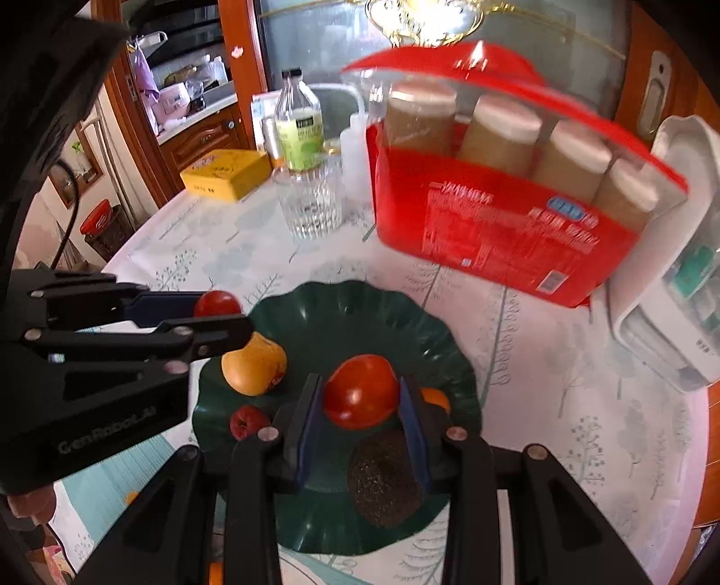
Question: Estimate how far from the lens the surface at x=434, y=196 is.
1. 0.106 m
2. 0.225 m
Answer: 2. 0.225 m

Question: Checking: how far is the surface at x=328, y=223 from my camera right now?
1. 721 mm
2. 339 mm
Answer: 2. 339 mm

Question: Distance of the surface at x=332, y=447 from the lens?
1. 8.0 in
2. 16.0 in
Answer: 1. 8.0 in

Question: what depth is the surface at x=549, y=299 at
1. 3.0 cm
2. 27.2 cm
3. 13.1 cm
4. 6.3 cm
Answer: 2. 27.2 cm

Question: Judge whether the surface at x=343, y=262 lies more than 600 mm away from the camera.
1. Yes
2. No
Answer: 2. No

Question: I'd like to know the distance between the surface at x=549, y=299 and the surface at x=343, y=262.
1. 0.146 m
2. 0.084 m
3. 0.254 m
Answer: 3. 0.254 m

